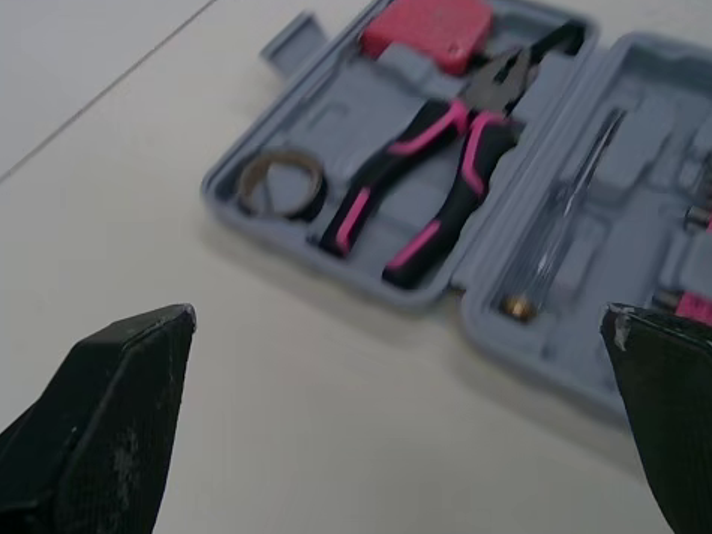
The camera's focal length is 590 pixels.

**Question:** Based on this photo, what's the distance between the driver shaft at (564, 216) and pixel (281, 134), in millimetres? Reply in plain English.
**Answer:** Measured in 3D, the distance from the driver shaft at (564, 216) to pixel (281, 134) is 136 millimetres.

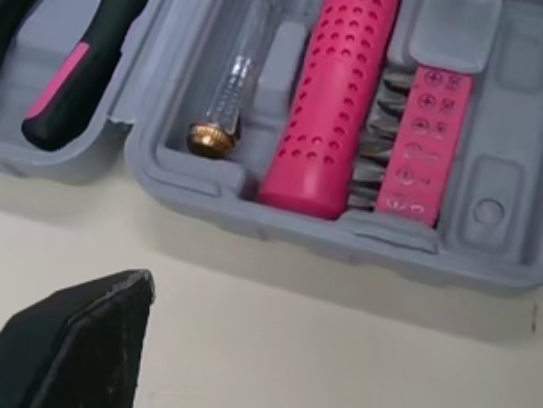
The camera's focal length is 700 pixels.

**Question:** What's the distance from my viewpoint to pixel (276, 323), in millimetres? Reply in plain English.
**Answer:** The camera's distance to pixel (276, 323) comes out to 187 millimetres.

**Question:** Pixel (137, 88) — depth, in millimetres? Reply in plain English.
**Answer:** The camera is separated from pixel (137, 88) by 206 millimetres.

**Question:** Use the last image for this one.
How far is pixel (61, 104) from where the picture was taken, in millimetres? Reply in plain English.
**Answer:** From the lens, pixel (61, 104) is about 205 millimetres away.

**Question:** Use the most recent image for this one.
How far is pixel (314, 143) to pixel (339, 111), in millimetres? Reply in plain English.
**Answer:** In the real scene, pixel (314, 143) and pixel (339, 111) are separated by 12 millimetres, point to point.

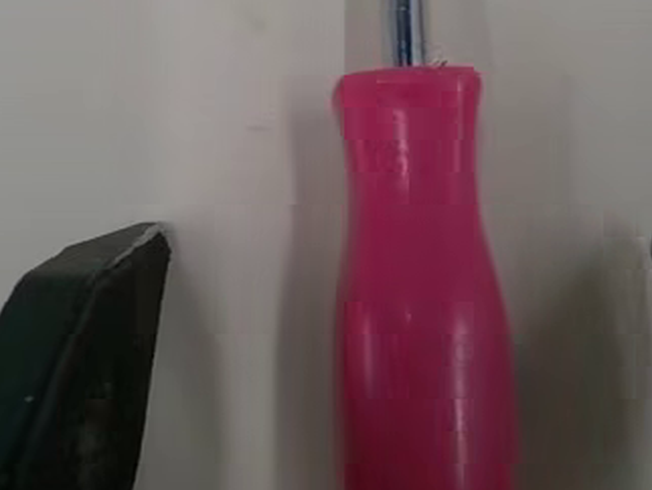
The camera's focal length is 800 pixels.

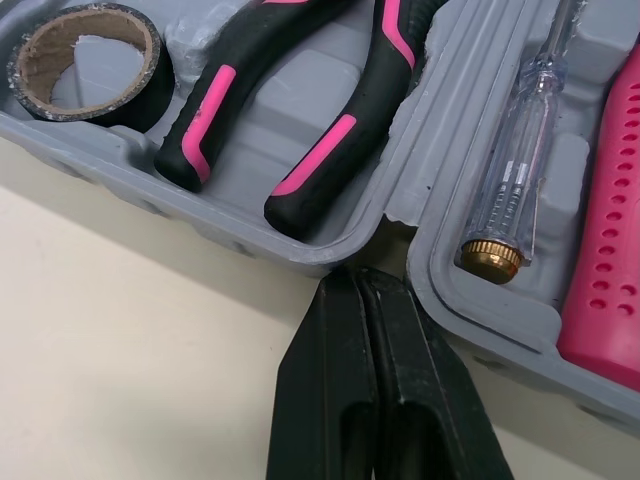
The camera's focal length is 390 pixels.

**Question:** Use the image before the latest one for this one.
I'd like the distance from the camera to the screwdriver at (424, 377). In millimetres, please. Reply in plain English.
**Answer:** The distance between the lens and the screwdriver at (424, 377) is 88 millimetres.

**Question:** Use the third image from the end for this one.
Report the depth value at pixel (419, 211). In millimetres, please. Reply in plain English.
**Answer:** Pixel (419, 211) lies at roughly 184 millimetres from the camera.

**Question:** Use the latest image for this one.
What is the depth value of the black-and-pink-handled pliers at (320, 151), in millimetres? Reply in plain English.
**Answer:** The camera is separated from the black-and-pink-handled pliers at (320, 151) by 95 millimetres.

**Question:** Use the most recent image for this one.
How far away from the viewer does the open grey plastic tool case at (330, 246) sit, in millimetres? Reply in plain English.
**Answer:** The estimated depth of the open grey plastic tool case at (330, 246) from the camera is 84 millimetres.

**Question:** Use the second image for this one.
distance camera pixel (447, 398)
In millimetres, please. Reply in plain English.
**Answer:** The distance from the camera to pixel (447, 398) is 174 millimetres.

